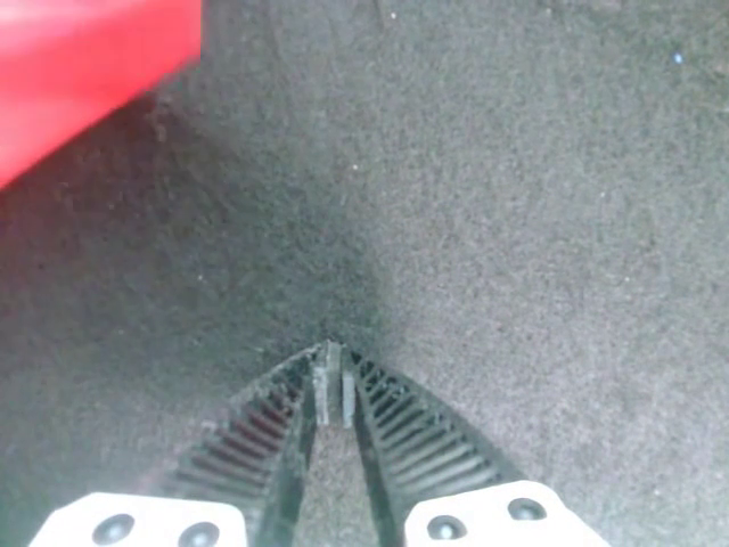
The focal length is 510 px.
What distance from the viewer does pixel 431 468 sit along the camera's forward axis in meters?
0.089

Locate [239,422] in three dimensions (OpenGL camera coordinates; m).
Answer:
(-0.027, -0.028, -0.099)

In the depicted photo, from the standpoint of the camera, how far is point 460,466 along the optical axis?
9.0 centimetres

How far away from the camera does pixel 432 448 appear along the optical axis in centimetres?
9.3

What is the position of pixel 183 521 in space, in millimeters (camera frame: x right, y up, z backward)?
(-28, -35, -72)

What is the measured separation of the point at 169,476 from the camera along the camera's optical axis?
8.5 cm

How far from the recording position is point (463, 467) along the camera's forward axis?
3.52 inches

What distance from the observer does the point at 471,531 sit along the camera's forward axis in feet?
0.245

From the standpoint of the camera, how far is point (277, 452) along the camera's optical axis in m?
0.092

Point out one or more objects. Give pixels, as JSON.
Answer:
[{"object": "red shirt", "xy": [80, 63]}]

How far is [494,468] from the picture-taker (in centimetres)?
8.9
